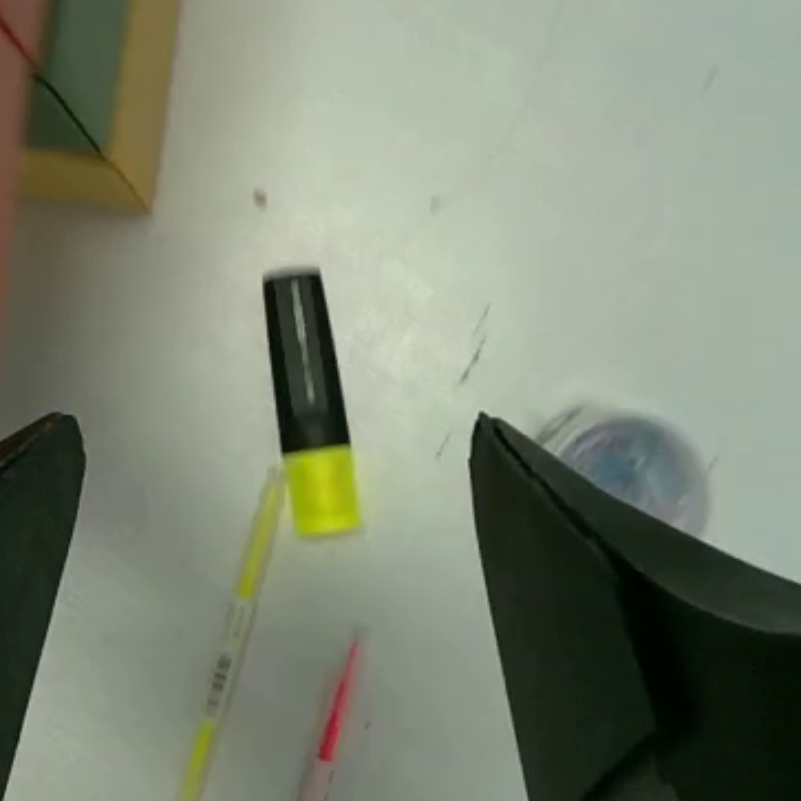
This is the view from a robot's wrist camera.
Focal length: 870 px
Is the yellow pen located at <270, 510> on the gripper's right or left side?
Left.
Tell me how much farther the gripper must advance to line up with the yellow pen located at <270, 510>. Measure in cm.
8.7 centimetres.
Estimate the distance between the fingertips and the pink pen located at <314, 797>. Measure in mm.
249 millimetres.
